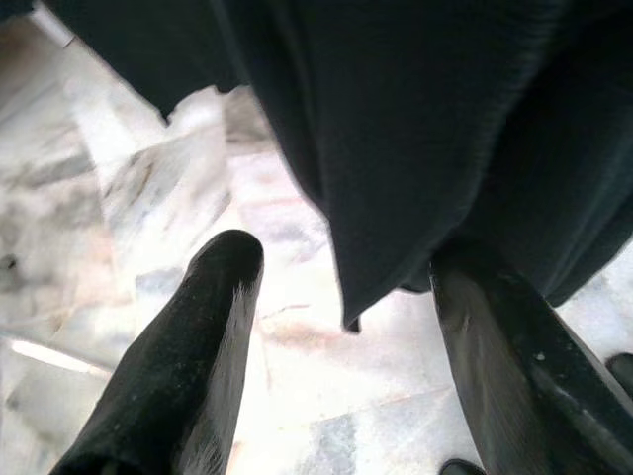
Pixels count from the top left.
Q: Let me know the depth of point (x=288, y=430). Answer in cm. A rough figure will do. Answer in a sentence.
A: Along the camera's viewing axis, point (x=288, y=430) is 67 cm out.
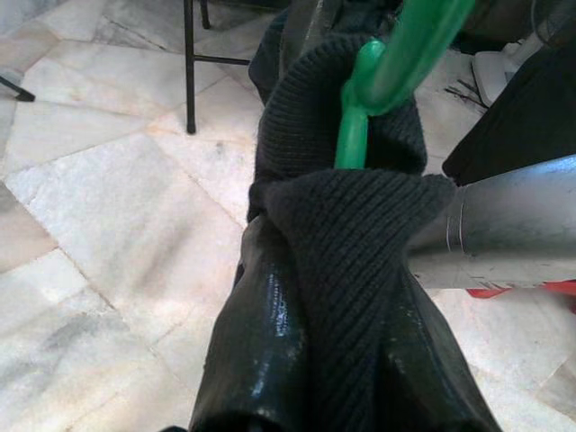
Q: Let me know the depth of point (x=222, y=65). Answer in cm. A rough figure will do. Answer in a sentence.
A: Along the camera's viewing axis, point (x=222, y=65) is 104 cm out.
